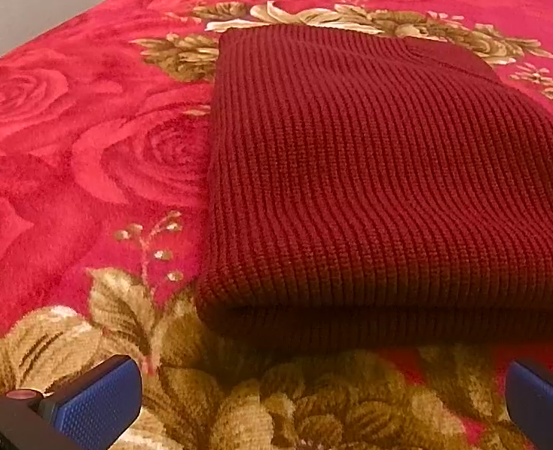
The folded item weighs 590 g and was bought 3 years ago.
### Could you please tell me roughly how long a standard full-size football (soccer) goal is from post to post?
About 7.32 metres

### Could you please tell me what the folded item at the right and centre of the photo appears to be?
A folded knit garment

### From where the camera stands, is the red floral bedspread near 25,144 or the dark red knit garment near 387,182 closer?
Looks like the dark red knit garment.

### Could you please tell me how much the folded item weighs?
590 g

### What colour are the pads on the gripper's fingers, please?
The pads on the gripper's fingers are blue.

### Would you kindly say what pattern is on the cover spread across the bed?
Large roses and leaves

